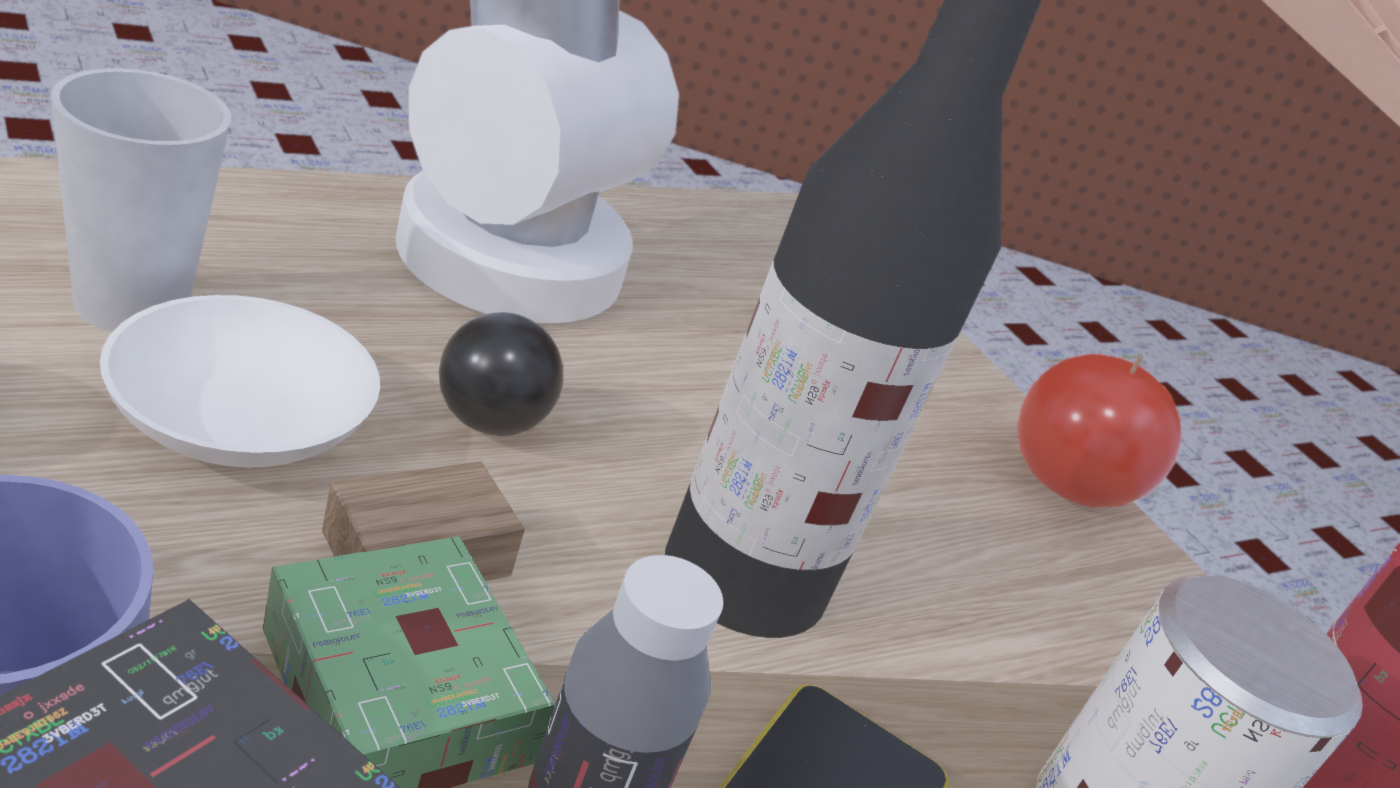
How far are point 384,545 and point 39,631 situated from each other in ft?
0.384

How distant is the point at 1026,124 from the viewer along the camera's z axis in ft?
8.607

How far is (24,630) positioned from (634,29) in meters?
0.423

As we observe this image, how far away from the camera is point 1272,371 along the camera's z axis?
2.658 metres

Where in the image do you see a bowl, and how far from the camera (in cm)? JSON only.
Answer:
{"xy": [239, 379], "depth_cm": 56.4}

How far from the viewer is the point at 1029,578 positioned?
0.625 metres

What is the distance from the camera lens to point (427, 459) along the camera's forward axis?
0.564 metres

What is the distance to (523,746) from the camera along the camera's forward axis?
0.435 m

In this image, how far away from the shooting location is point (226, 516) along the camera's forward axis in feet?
1.641

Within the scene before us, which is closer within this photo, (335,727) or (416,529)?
(335,727)

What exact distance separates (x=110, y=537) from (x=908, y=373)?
0.270 m

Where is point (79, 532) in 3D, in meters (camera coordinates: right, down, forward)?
(-0.184, 0.041, 0.378)

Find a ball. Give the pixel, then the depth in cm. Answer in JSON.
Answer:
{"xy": [501, 374], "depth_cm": 55.5}

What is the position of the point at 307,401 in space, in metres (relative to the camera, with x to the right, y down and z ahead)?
(-0.174, 0.003, 0.565)

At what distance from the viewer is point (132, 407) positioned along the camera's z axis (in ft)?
1.621

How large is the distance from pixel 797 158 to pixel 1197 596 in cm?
231.6

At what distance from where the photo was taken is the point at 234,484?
51.6 centimetres

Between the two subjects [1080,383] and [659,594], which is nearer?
[659,594]

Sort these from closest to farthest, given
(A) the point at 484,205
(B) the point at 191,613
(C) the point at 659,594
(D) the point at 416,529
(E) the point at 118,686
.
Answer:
(E) the point at 118,686
(B) the point at 191,613
(C) the point at 659,594
(D) the point at 416,529
(A) the point at 484,205
